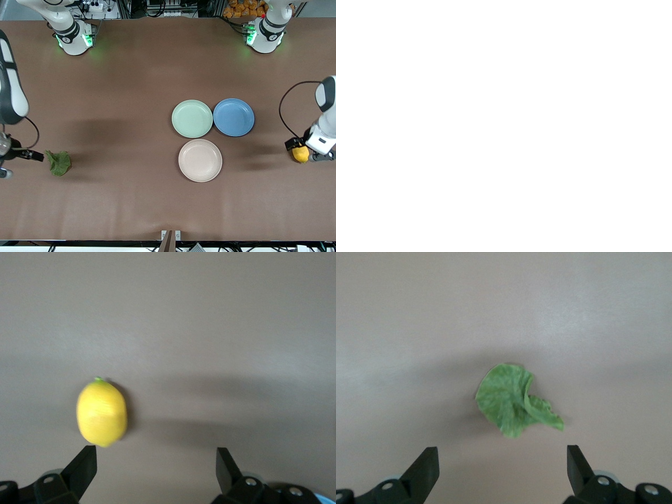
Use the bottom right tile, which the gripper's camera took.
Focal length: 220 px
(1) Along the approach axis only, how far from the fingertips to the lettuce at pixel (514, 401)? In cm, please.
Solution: 19.9 centimetres along the approach axis.
